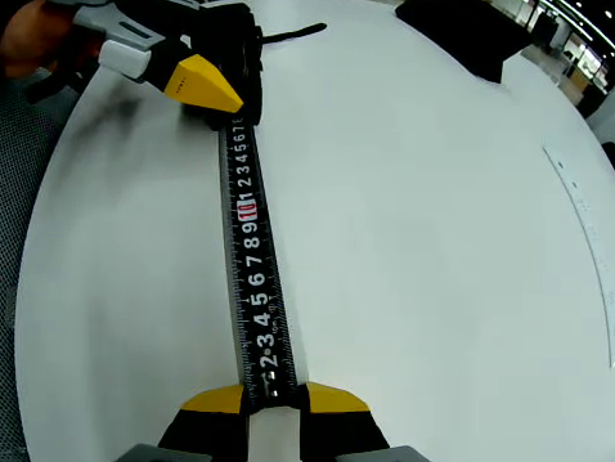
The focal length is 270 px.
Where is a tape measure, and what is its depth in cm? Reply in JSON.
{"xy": [260, 318], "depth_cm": 11.6}
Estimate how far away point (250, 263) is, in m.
0.127
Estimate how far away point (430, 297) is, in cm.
14.0
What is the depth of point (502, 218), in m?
0.158
